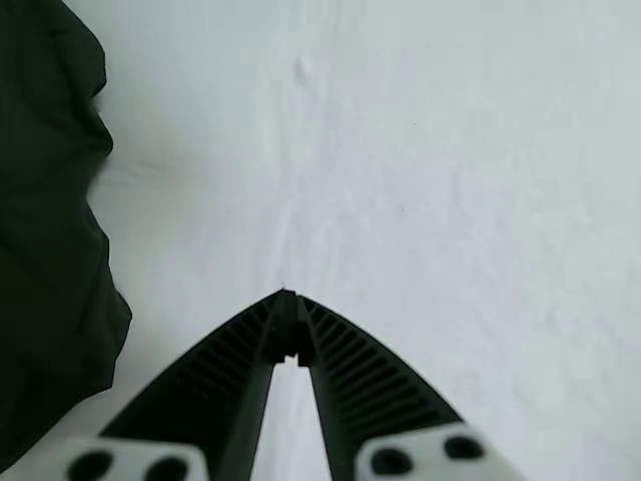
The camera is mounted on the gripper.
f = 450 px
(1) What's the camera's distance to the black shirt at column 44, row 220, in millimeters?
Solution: I'd estimate 170 mm.
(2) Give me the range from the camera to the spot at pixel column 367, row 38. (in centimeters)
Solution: 20.4 cm or so.
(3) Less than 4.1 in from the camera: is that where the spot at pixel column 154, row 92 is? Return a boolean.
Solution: false
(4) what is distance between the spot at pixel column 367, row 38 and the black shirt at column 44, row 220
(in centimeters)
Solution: Best guess: 15.3 cm.
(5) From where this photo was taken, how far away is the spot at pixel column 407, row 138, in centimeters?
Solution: Approximately 20.5 cm.
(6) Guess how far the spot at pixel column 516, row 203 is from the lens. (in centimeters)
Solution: Looks like 20.3 cm.
